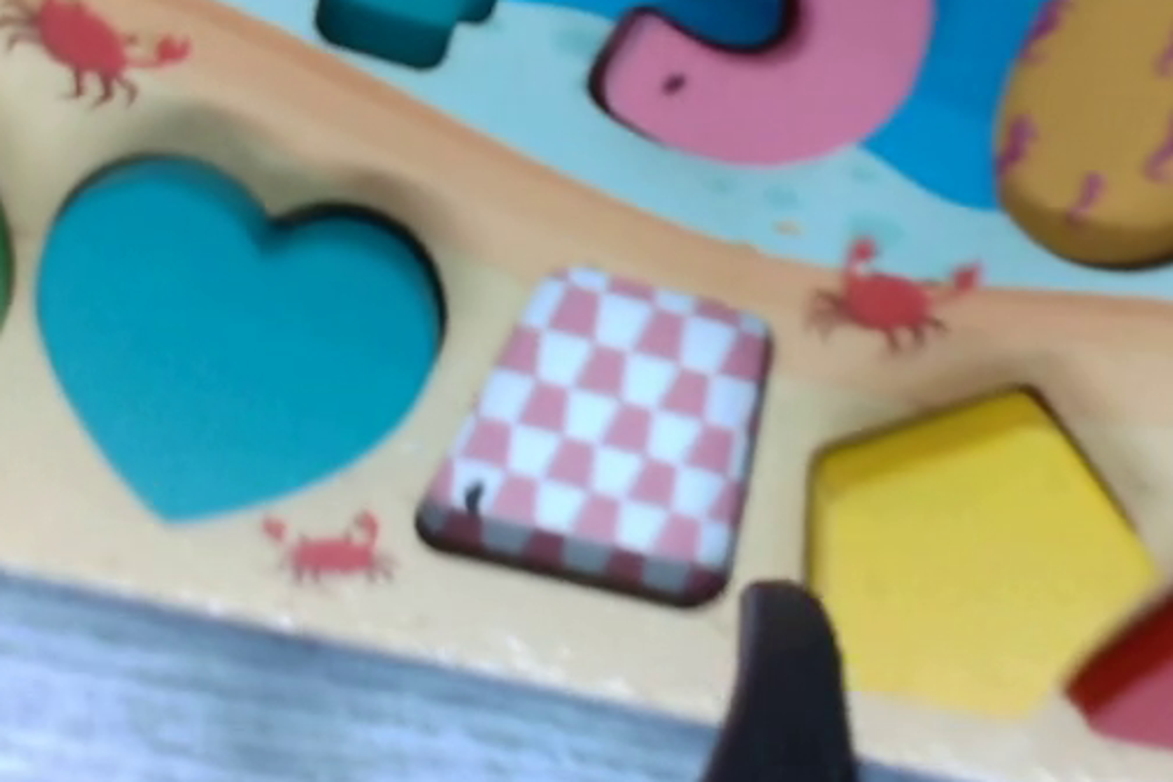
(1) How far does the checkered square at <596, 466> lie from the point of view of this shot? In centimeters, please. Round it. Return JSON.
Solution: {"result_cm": 15}
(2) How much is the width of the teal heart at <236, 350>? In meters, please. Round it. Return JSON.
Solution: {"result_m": 0.04}
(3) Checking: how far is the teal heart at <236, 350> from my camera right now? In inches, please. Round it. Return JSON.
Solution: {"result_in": 5}
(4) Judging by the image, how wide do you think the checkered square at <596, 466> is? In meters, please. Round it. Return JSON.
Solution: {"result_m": 0.03}
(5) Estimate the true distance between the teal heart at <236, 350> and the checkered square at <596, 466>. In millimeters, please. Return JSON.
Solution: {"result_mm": 39}
